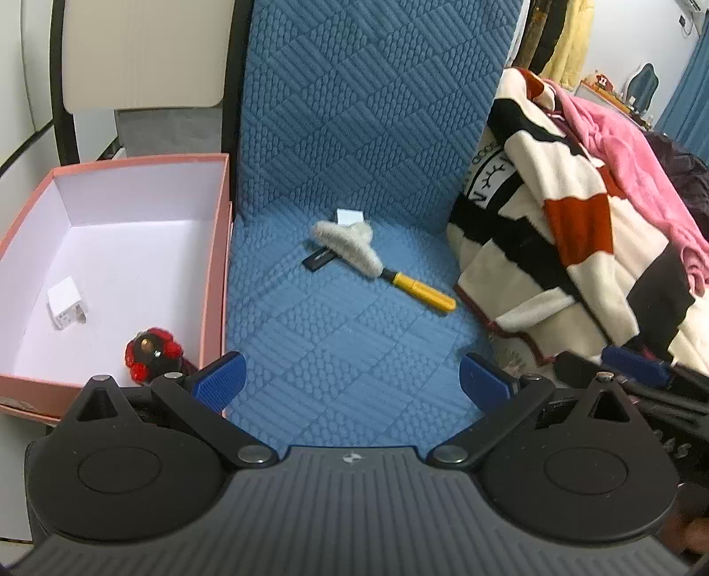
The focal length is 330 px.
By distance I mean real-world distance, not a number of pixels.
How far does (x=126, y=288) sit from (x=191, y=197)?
16.5 cm

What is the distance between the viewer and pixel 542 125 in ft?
1.534

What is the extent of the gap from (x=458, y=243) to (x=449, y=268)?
0.054 m

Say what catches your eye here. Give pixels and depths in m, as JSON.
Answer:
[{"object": "white charger cube", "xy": [68, 301], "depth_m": 0.299}, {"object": "pink box", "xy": [213, 248], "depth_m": 0.292}, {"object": "red-and-black toy", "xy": [153, 352], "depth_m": 0.241}, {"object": "blue quilted seat", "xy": [337, 337], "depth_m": 0.396}, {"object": "white block", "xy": [350, 217], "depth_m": 0.517}]

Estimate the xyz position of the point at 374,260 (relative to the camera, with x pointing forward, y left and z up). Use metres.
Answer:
(0.456, -0.028, 0.026)

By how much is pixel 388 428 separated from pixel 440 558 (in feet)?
1.046

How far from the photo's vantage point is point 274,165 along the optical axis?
1.472 feet

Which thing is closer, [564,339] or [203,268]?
[564,339]

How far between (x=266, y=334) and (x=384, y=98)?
0.341m

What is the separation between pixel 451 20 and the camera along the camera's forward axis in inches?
12.85

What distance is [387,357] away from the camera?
15.40 inches

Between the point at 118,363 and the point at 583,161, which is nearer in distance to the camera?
the point at 118,363

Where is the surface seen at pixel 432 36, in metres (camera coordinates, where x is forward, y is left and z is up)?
(0.344, -0.103, 0.319)

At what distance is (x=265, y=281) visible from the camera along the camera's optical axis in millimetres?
428

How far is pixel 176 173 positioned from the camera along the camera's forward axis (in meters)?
0.406

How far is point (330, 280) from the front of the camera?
1.495 feet

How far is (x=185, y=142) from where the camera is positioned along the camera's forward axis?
1.341 meters
